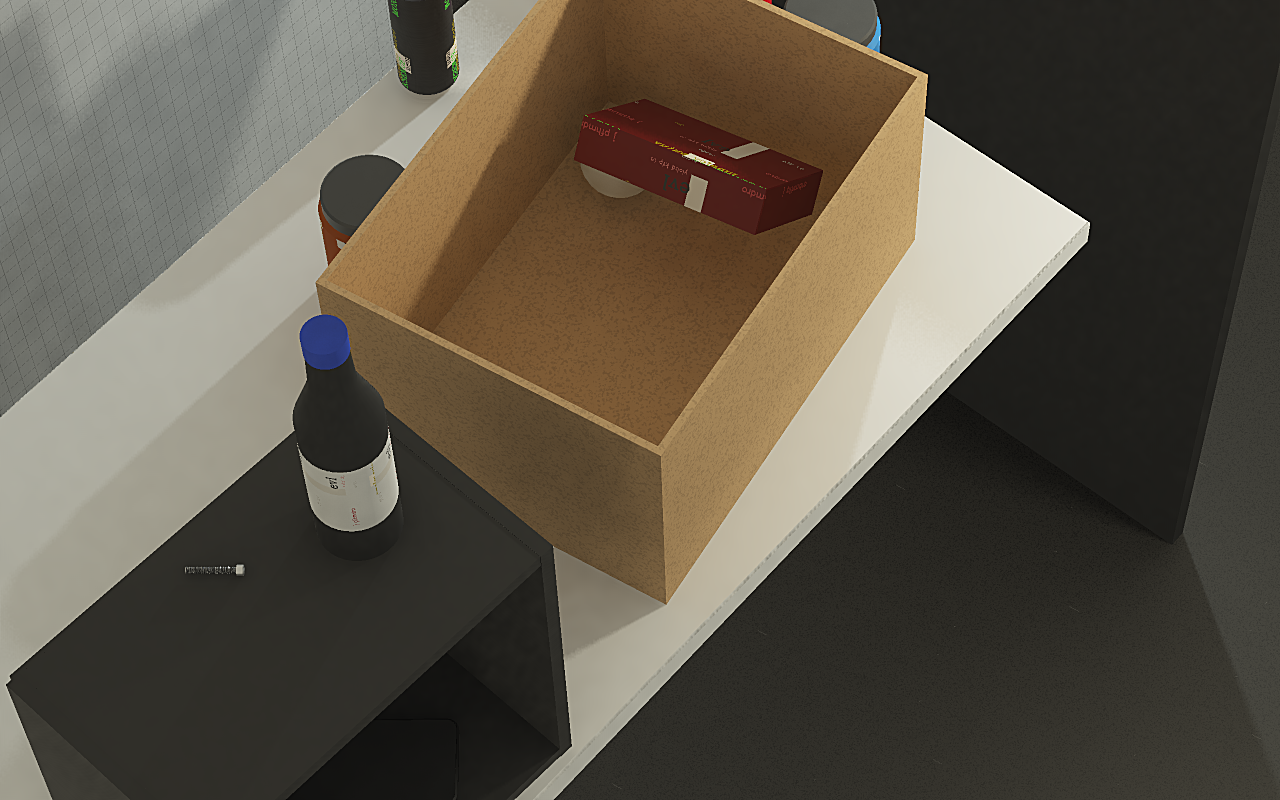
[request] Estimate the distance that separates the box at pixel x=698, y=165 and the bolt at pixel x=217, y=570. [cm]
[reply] 57 centimeters
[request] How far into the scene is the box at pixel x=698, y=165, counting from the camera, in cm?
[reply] 255 centimeters
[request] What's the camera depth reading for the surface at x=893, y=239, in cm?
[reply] 265 centimeters
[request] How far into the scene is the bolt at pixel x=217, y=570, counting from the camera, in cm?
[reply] 220 centimeters
